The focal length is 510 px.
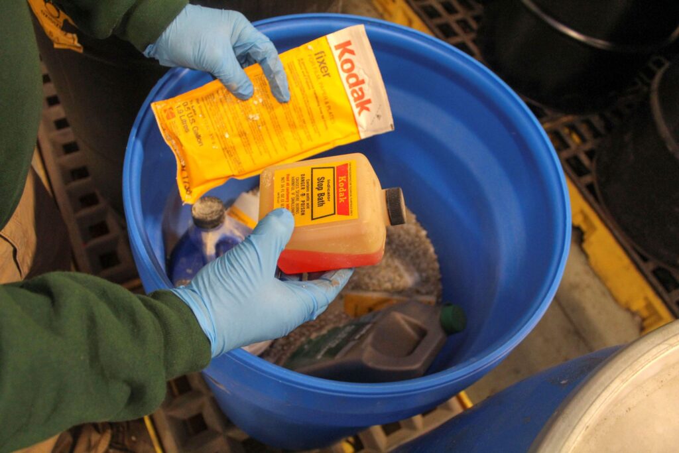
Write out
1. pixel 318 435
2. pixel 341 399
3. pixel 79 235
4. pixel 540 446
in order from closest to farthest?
pixel 540 446, pixel 341 399, pixel 318 435, pixel 79 235

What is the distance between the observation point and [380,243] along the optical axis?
0.53 meters

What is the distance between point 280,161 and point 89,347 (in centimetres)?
36

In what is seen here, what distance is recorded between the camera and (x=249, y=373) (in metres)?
0.51

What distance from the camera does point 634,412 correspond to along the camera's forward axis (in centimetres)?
39

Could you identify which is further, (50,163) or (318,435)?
(50,163)

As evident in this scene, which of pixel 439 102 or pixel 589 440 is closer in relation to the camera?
pixel 589 440

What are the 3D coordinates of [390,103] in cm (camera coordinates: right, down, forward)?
(8, -19, 77)

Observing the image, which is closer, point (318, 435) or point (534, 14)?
point (318, 435)

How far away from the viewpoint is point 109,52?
0.67 meters

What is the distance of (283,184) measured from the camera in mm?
544

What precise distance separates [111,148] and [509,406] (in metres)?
0.71

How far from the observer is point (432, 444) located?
1.98 feet

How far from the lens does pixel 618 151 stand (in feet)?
3.34

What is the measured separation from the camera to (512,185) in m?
0.70

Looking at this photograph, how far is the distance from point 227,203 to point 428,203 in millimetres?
341

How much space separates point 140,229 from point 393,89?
0.42 m

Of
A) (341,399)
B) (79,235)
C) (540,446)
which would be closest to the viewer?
(540,446)

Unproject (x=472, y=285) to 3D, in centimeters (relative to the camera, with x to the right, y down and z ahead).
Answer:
(21, 9, 79)

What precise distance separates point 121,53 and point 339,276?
1.37 feet

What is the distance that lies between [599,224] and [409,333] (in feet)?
2.01

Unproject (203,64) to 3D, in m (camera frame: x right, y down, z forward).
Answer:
(-0.16, -0.19, 0.60)

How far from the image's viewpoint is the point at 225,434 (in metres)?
0.85
